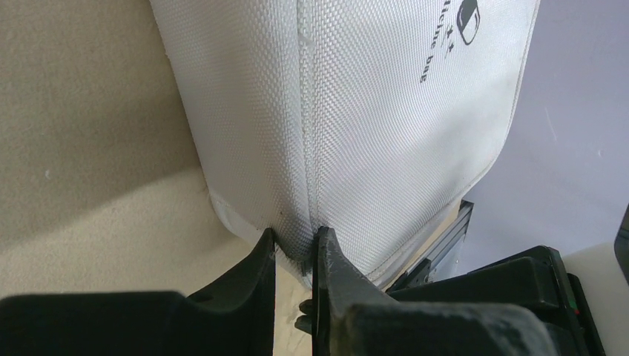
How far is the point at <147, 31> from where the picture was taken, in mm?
137 millimeters.

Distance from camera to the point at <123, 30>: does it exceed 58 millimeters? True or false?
True.

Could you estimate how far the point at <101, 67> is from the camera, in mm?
128 millimeters.

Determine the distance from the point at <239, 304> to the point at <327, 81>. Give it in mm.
77 millimeters.

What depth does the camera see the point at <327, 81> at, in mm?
111 millimeters.

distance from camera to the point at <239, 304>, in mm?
66 millimeters.

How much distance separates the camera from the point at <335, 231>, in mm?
142 millimeters.

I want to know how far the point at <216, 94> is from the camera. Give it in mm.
122 millimeters.

